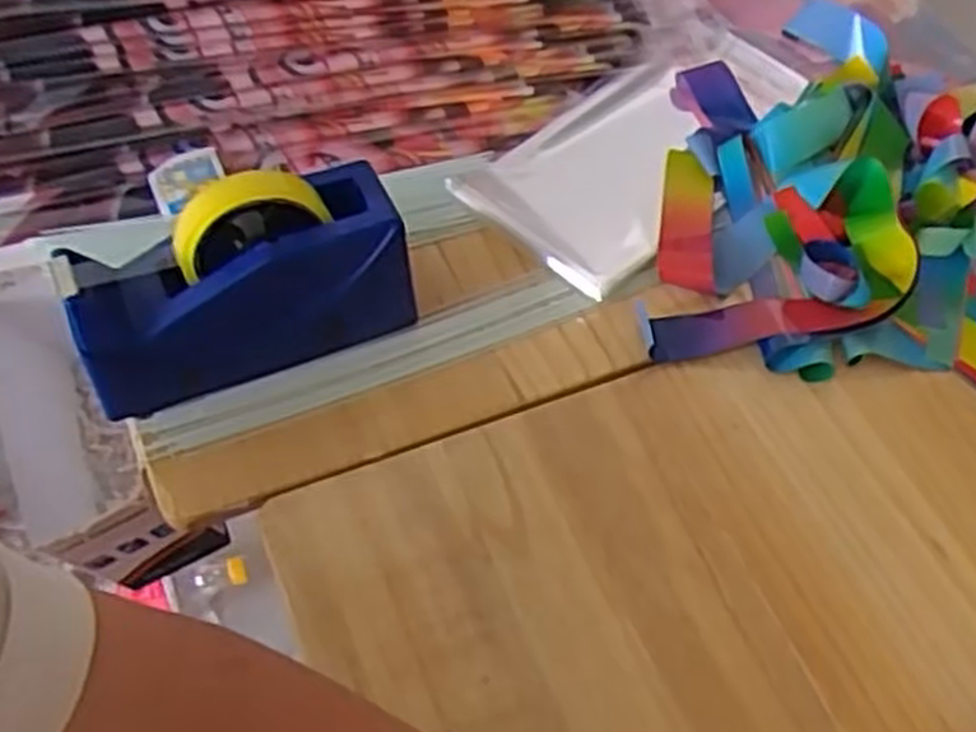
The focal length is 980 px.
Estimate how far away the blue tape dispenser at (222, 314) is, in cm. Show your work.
Opposite edges: (73, 341), (407, 236)
True size ≈ 21.6 cm
Apparent size = sqrt((407 - 73)^2 + (341 - 236)^2) = 350 px
Depth = focal length * true size / apparent size = 980 * 21.6 / 350 = 60.5 cm
